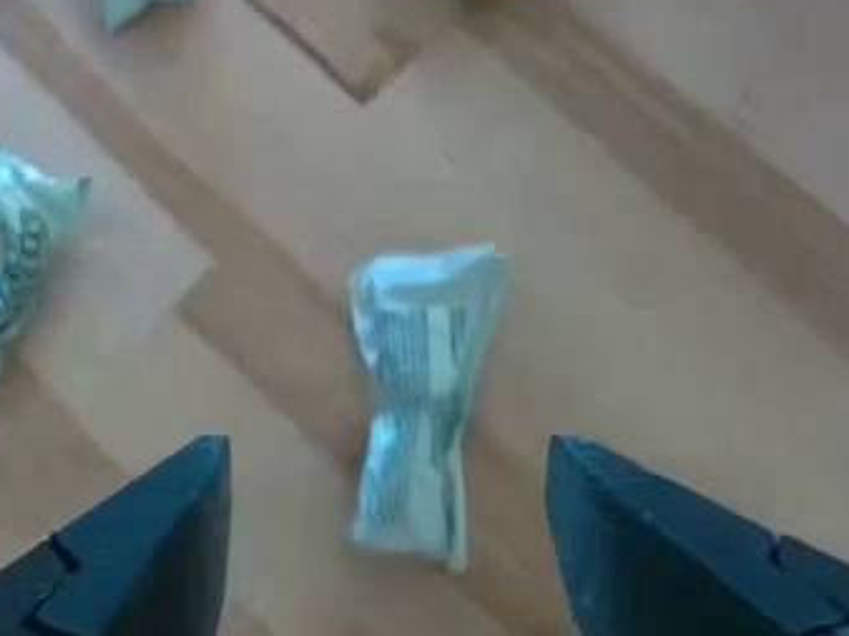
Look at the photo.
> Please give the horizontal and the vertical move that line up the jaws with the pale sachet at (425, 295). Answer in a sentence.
To aim the arm at the pale sachet at (425, 295), jog it 7 millimetres to the right and 9 millimetres up.
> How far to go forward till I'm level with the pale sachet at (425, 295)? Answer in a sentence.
The remaining forward travel before the fingers are even with the pale sachet at (425, 295) is 51 millimetres.
